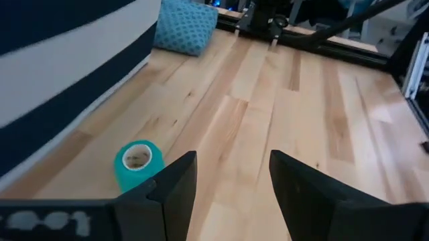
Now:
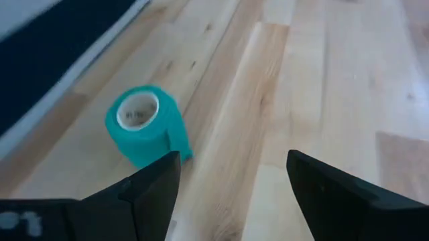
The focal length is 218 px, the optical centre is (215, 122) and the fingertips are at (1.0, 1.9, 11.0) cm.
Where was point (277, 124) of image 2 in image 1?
[228, 175]
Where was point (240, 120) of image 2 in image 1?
[203, 169]
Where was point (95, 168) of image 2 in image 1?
[96, 193]
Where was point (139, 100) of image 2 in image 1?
[138, 149]
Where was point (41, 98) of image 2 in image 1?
[59, 132]
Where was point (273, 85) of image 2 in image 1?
[230, 146]
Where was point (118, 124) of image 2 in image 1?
[122, 164]
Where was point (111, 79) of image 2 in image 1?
[110, 124]
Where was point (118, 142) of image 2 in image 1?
[121, 177]
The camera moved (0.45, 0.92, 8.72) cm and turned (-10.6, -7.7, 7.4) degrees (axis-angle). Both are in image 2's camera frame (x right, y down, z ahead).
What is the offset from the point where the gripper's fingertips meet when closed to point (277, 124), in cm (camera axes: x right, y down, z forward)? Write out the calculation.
In image 1: (228, 175)
Lens distortion: small
With the camera's turn undone = (228, 175) rotated by (10.6, 7.7, -7.4) degrees = (261, 130)
Parallax in x = 261 − 277 = -16 px
Pixels from centre = 261 − 215 = 46 px
Depth = (focal length × move right − pixels from centre × move ahead) / parallax = (218 × 0.45 − 46 × 8.72) / (-16) = (98.1 − 401.12) / (-16) = -303.02 / (-16) = 18.9 cm
Right of the camera = (x − centre x) × depth / focal length = (277 − 215) × 18.9 / 218 = 5.4 cm
Down from the camera = (y − centre y) × depth / focal length = (124 − 122) × 18.9 / 218 = 0.2 cm
From the fingertips = (right, down, depth) − fingertips = (5.4, 0.2, 18.9) − (1.0, 1.9, 11.0) = (4.4, -1.7, 7.9) cm
Would closing now pinch that exact spot? no
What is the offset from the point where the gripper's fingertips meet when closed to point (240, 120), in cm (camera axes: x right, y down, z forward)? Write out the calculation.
In image 1: (203, 169)
Lens distortion: small
With the camera's turn undone = (203, 169) rotated by (10.6, 7.7, -7.4) degrees = (236, 127)
Parallax in y = 127 − 120 = 7 px, too small to triangulate
Estimated depth ≈ 20.0 cm
Right of the camera = (x − centre x) × depth / focal length = (240 − 215) × 20.0 / 218 = 2.3 cm
Down from the camera = (y − centre y) × depth / focal length = (120 − 122) × 20.0 / 218 = -0.2 cm
From the fingertips = (right, down, depth) − fingertips = (2.3, -0.2, 20.0) − (1.0, 1.9, 11.0) = (1.3, -2.1, 9.0) cm
Would closing now pinch that exact spot? no
